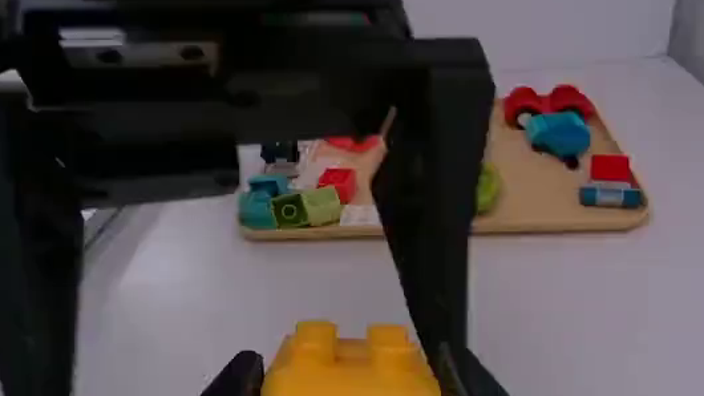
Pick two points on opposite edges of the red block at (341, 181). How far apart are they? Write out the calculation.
Real span ≈ 4.0 cm
Edges: (324, 170), (355, 191)
Span in pixels = √((355 − 324)² + (191 − 170)²) = 37 px
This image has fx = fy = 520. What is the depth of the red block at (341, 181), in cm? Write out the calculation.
Depth = focal length × real span ÷ span in pixels = 520 × 4.0 ÷ 37 = 56.2 cm
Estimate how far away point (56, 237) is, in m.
0.133
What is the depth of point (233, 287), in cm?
44.5
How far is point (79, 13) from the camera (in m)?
0.119
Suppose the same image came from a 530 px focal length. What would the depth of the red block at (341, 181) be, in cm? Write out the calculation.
Depth = focal length × real span ÷ span in pixels = 530 × 4.0 ÷ 37 = 57.3 cm
